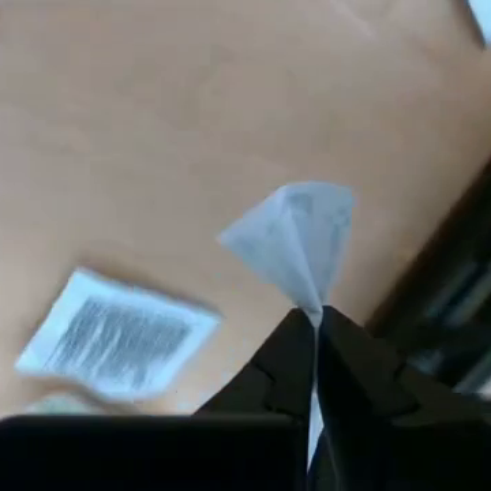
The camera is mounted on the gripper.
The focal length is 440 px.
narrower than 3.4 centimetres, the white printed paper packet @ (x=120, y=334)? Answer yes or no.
no
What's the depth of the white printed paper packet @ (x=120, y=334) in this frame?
It's about 17.4 centimetres away.
